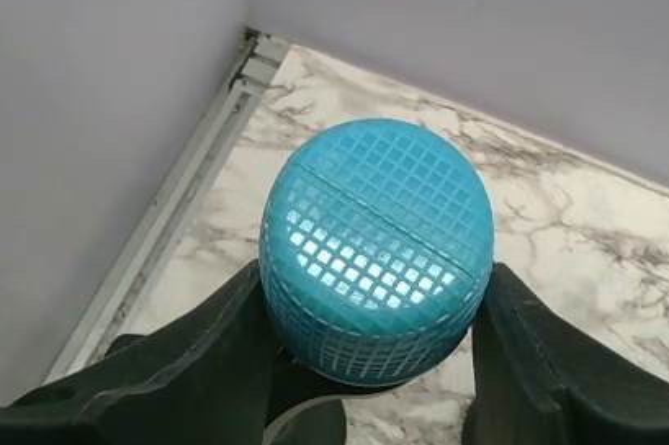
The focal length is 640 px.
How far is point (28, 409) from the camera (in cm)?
6.8
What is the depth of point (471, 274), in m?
0.11
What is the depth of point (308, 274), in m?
0.11
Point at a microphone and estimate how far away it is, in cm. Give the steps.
Location: (378, 213)
Edges: (376, 120), (376, 385)
Size in the image = 385 − 120 = 265 px
True size ≈ 5.1 cm
Distance = focal length × true size ÷ size in the image = 640 × 5.1 ÷ 265 = 12.3 cm
